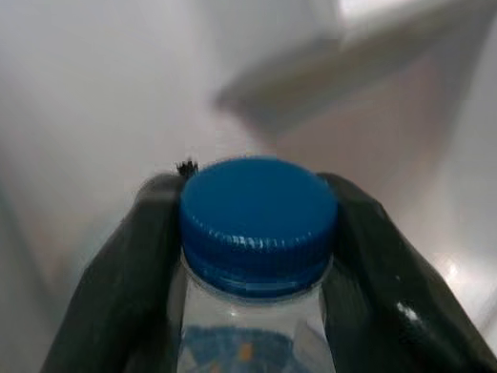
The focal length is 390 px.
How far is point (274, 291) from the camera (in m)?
0.068
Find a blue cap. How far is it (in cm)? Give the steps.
Location: (258, 215)
Edges: (181, 227), (334, 227)
Apparent span = 334 - 181 = 153 px
True span: about 2.7 cm
Distance from the camera = focal length * true span / apparent span = 390 * 2.7 / 153 = 6.9 cm
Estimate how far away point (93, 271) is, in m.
0.065
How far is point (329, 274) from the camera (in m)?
0.075
